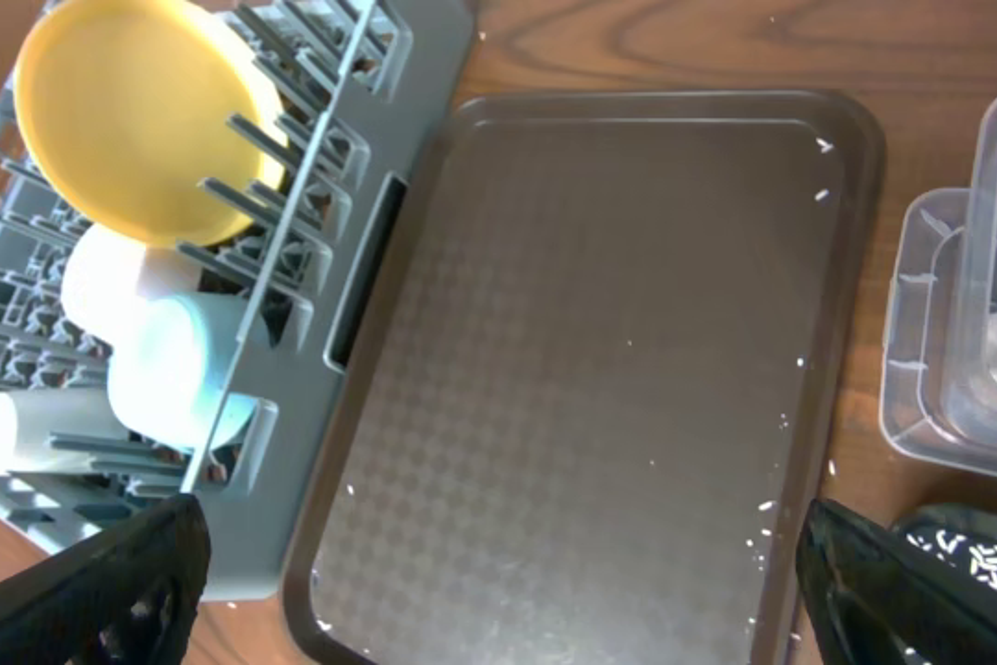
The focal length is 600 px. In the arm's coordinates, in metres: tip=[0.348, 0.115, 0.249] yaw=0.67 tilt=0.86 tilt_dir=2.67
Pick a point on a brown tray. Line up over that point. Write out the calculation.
Brown tray: pixel (580, 422)
Going straight down, the gripper lands at: (707, 545)
Offset right in the picture ≈ -0.065 m
Offset up in the picture ≈ 0.069 m
Picture right, in the arm's axes = (cos(yaw), sin(yaw)) = (cos(0.67), sin(0.67)) = (0.784, 0.621)
Picture up, in the arm's axes = (-sin(yaw), cos(yaw)) = (-0.621, 0.784)
Move = offset right * picture right + offset up * picture up = -0.065 * (0.784, 0.621) + 0.069 * (-0.621, 0.784) = (-0.094, 0.014) m
Target = tip + move = (0.348, 0.115) + (-0.094, 0.014) = (0.254, 0.129) m
Length of the move = sqrt((-0.094)^2 + 0.014^2) = 0.095 m
Lined up to begin with (within 0.02 m)? 0.095 >= 0.02, so no
